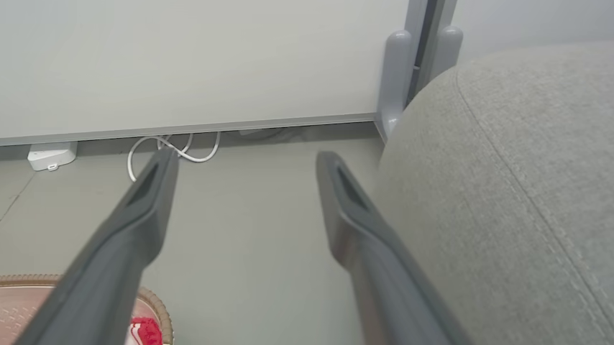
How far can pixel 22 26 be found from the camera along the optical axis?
48.5cm

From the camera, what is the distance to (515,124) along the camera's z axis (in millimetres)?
247

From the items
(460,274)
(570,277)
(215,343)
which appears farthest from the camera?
(215,343)

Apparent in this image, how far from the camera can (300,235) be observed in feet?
1.95

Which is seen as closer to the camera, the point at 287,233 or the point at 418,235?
the point at 418,235

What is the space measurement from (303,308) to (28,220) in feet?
1.74

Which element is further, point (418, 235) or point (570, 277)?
point (418, 235)

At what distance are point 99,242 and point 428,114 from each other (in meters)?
0.29

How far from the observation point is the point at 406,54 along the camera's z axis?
608 millimetres

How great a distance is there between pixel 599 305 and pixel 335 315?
37.6 centimetres

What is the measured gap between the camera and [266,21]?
0.54 m

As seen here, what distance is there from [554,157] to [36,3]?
662mm

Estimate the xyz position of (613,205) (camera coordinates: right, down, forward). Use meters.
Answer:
(0.148, 0.016, 0.190)

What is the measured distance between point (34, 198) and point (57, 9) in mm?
378

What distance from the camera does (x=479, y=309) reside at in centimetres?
21.3

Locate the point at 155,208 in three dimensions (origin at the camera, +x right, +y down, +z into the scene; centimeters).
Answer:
(-3.5, 0.9, 7.9)

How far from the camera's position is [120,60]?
0.55 m

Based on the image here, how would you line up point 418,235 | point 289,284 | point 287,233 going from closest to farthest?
1. point 418,235
2. point 289,284
3. point 287,233

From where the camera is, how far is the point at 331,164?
0.10 metres

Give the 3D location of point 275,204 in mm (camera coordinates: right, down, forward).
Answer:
(-58, 57, 637)

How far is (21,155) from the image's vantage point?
71.5cm

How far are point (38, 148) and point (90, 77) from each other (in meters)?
0.26
